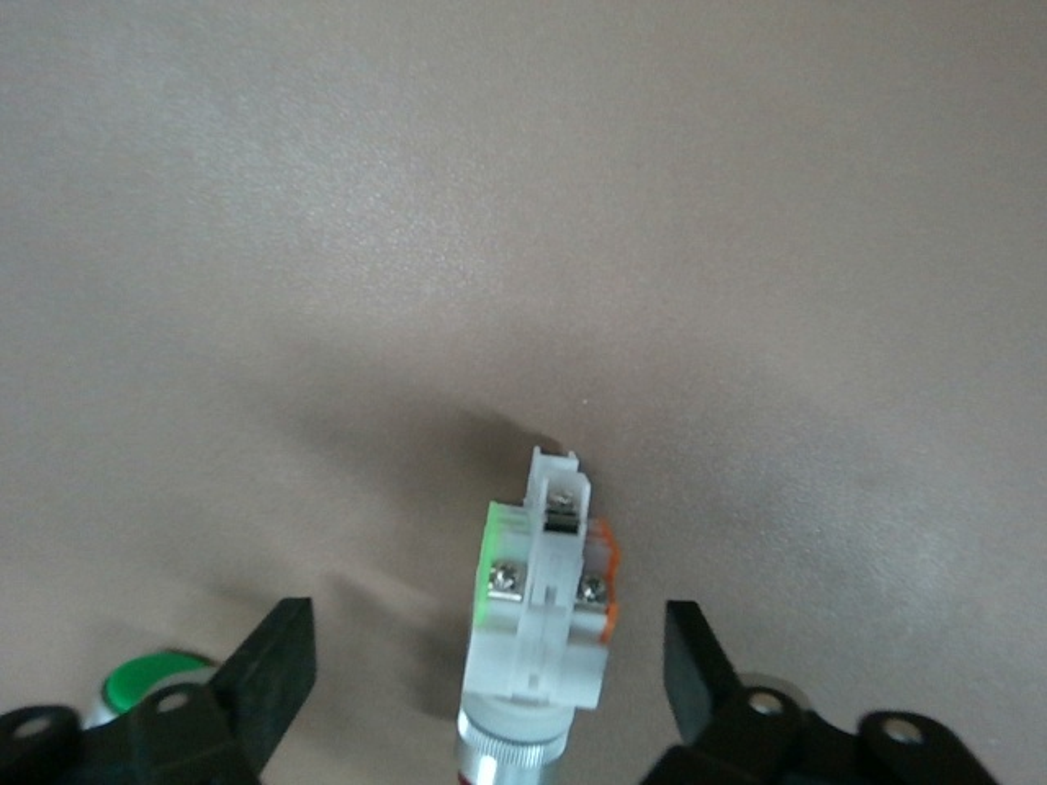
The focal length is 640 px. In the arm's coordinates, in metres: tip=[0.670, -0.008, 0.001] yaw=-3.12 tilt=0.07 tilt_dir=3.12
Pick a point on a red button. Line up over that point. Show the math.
Red button: at (540, 596)
Spot straight below the gripper: (488, 639)
Gap right in the image ≈ 0.011 m
Gap up in the image ≈ 0.022 m
Image right, in the arm's axes = (cos(yaw), sin(yaw)) = (cos(-3.12), sin(-3.12)) = (-1.000, -0.022)
Image up, in the arm's axes = (-sin(yaw), cos(yaw)) = (0.022, -1.000)
Move = gap right × image right + gap up × image up = 0.011 × (-1.000, -0.022) + 0.022 × (0.022, -1.000) = (-0.011, -0.022) m
Target = tip + move = (0.670, -0.008) + (-0.011, -0.022) = (0.659, -0.030) m
Distance to move = √((-0.011)² + (-0.022)²) = 0.025 m
Already lined up (within 0.02 m)? 0.025 ≥ 0.02, so no
